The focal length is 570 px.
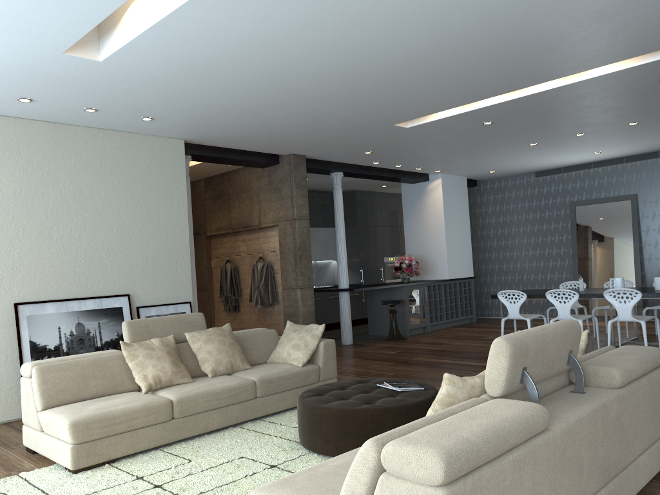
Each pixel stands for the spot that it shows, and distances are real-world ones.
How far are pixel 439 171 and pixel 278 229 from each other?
3681mm

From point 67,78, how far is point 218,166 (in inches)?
168

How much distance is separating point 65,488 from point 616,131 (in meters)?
8.09

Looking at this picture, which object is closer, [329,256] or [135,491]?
[135,491]

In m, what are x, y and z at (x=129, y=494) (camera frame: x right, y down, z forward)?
(-1.19, 1.47, 3.39)

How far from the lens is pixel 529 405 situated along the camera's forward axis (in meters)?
2.25

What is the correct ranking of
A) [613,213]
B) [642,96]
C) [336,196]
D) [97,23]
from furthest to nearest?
[613,213], [336,196], [642,96], [97,23]

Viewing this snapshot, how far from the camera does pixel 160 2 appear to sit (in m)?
3.78

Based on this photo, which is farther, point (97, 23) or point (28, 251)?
point (28, 251)

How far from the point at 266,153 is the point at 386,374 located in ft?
12.1

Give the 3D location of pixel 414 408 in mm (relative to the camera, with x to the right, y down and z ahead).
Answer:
(564, 1074, 3801)

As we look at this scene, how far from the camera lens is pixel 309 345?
18.0 feet

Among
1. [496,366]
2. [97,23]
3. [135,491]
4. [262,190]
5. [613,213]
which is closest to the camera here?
[496,366]

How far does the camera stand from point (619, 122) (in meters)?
7.64

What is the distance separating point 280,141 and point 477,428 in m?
6.02

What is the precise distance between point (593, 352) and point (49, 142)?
5447mm

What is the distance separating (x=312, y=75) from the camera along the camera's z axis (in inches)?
199

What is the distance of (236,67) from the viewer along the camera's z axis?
15.6ft

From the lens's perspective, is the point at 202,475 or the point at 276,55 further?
the point at 276,55

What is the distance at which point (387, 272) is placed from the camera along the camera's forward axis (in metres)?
13.3

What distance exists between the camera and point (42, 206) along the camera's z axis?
5.86 meters

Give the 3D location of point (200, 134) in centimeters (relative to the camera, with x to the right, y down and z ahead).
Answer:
(-156, -137, 690)

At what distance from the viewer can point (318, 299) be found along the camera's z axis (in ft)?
38.3
